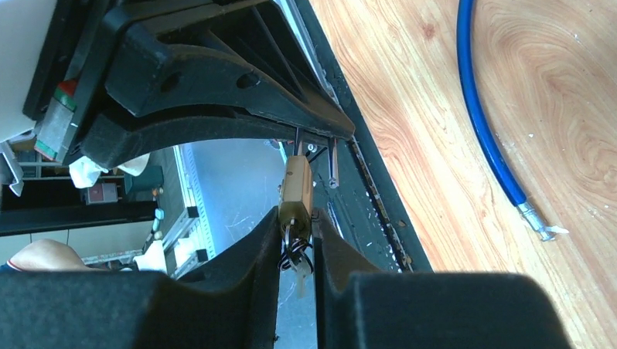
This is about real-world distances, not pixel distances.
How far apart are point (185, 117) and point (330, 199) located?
0.34 metres

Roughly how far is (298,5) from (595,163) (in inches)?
17.09

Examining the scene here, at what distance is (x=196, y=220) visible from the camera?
81.2 cm

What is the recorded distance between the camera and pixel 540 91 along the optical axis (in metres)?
0.26

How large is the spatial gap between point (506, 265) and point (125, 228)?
465.8 centimetres

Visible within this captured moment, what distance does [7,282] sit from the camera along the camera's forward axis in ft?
0.11

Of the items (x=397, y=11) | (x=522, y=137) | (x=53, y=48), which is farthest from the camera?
(x=397, y=11)

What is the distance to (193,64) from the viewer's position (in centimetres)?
9.3

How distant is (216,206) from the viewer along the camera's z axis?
2.413 ft

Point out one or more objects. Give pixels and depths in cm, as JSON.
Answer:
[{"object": "key", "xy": [294, 249], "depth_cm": 12.7}]

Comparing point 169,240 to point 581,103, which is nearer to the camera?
point 581,103

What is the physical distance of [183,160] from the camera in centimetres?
89.2

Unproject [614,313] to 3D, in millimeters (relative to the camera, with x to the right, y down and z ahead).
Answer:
(212, 97, 227)

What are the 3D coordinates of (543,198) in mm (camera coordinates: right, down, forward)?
(185, 19, 257)

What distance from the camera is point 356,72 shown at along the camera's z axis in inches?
16.06

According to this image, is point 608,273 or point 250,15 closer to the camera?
point 250,15

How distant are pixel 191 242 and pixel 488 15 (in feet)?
2.61

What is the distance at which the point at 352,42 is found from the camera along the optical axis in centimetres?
41.1
